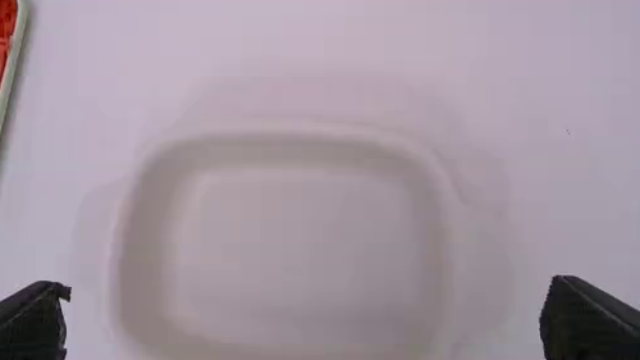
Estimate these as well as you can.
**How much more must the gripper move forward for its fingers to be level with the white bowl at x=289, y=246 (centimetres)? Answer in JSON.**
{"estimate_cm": 17.1}

